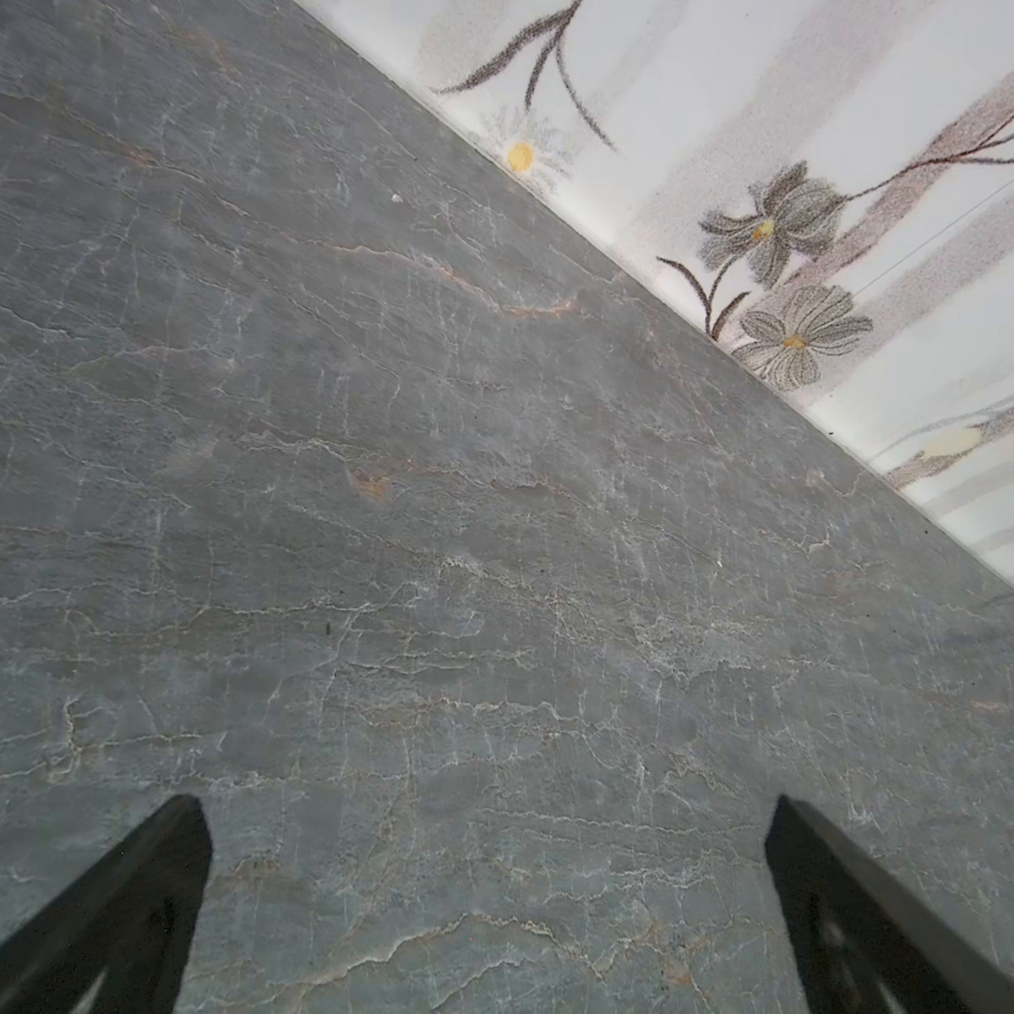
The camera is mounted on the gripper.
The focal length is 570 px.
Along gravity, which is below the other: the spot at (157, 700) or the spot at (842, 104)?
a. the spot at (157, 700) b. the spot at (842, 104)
a. the spot at (157, 700)
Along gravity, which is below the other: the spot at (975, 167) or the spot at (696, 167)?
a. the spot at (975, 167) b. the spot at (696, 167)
b. the spot at (696, 167)
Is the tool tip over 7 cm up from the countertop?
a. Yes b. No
a. Yes
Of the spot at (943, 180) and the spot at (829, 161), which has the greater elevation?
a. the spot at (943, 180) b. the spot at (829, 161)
a. the spot at (943, 180)
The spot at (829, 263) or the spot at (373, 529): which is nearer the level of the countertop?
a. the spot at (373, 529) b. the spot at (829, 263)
a. the spot at (373, 529)
